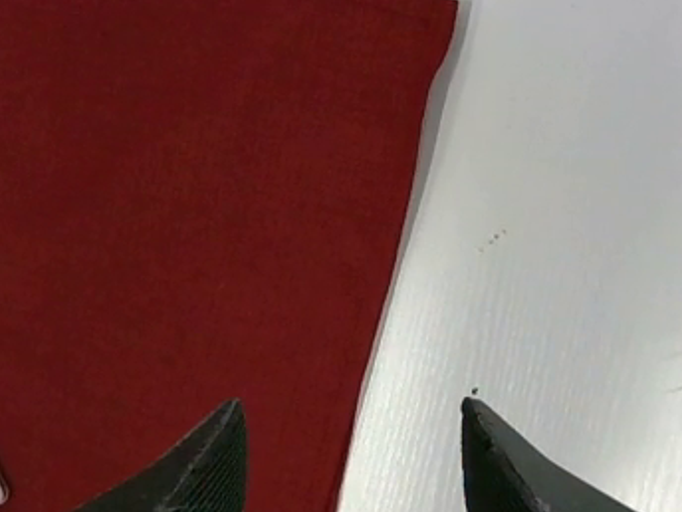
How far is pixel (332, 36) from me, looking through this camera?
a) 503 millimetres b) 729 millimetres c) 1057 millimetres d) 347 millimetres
d)
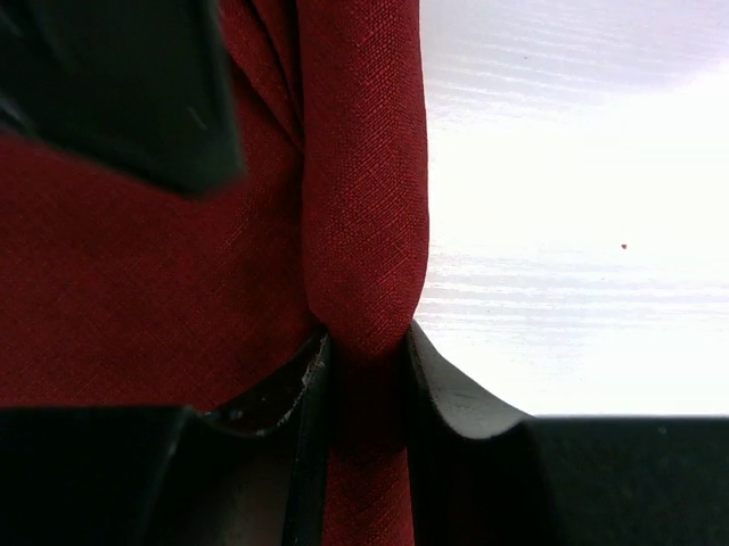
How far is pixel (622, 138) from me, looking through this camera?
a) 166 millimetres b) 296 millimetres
a)
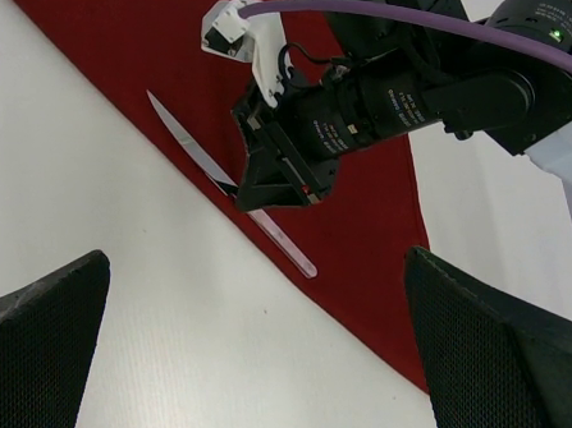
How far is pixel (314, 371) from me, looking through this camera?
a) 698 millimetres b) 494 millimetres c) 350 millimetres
b)
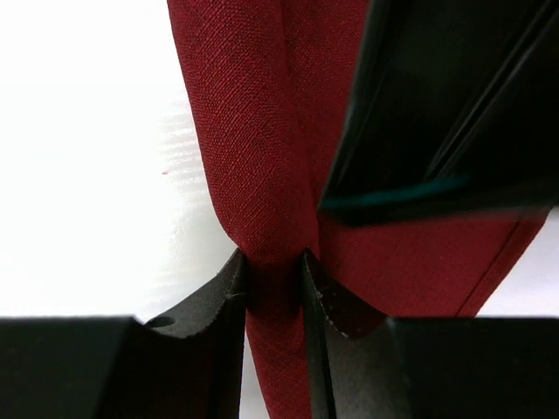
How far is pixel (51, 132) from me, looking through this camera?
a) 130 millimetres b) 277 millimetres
a)
